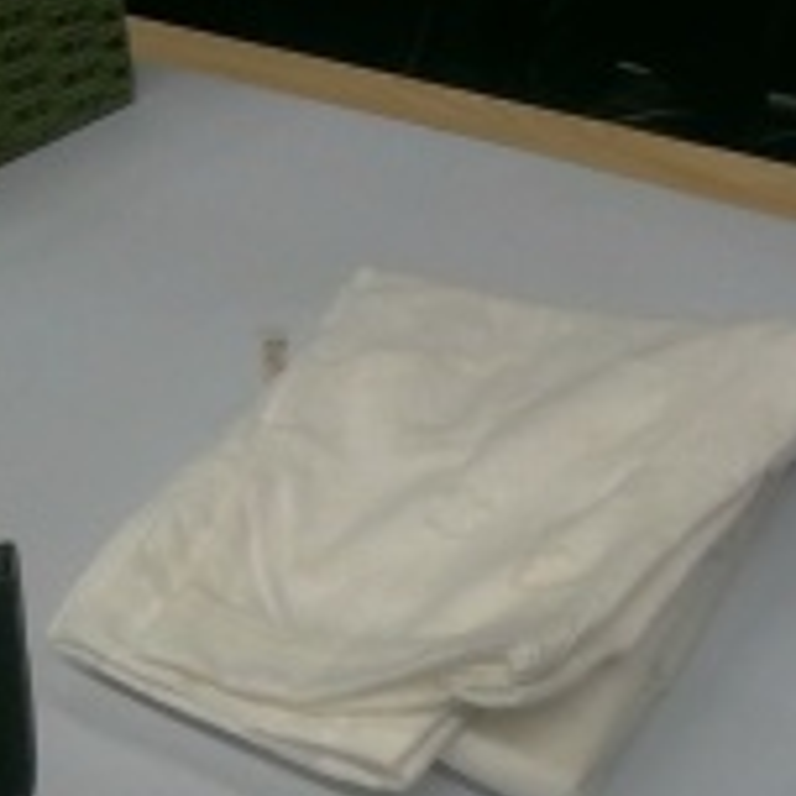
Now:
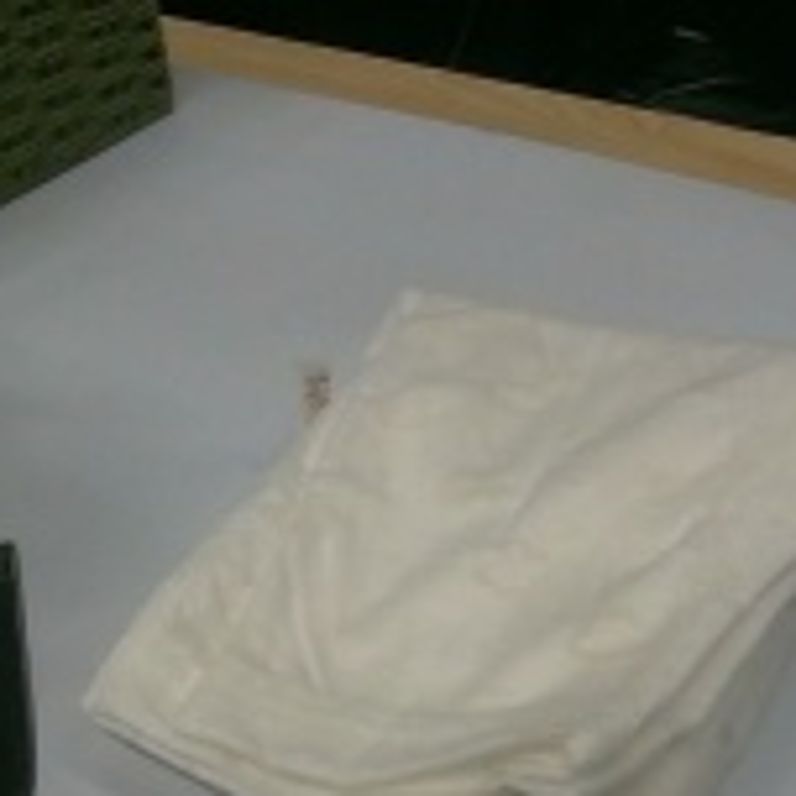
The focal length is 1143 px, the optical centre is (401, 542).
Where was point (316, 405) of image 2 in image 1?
[274, 368]
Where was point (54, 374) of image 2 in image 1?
[16, 339]
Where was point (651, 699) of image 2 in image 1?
[588, 619]
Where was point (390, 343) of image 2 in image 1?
[345, 313]
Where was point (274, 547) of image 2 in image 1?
[233, 492]
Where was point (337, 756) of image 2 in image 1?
[292, 677]
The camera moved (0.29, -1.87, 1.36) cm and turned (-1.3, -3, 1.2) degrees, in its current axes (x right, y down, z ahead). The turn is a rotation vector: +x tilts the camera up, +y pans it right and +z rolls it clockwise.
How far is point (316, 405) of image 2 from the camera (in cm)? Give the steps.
Match in image 1: (274, 368)
Lens distortion: small
With the camera's turn undone = (274, 368) rotated by (1.3, 3, -1.2) degrees = (330, 344)
Parallax in y = 344 − 405 = -61 px
Pixels from centre = 344 − 542 = -198 px
Depth = (focal length × move down − pixels from centre × move ahead) / parallax = (1143 × (-1.87) − (-198) × 1.36) / (-61) = (-2137.41 − (-269.28)) / (-61) = -1868.13 / (-61) = 30.6 cm
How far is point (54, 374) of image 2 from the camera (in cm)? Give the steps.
Match in image 1: (16, 339)
Lens distortion: small
With the camera's turn undone = (16, 339) rotated by (1.3, 3, -1.2) degrees = (76, 323)
Parallax in y = 323 − 374 = -51 px
Pixels from centre = 323 − 542 = -219 px
Depth = (focal length × move down − pixels from centre × move ahead) / parallax = (1143 × (-1.87) − (-219) × 1.36) / (-51) = (-2137.41 − (-297.84)) / (-51) = -1839.57 / (-51) = 36.1 cm
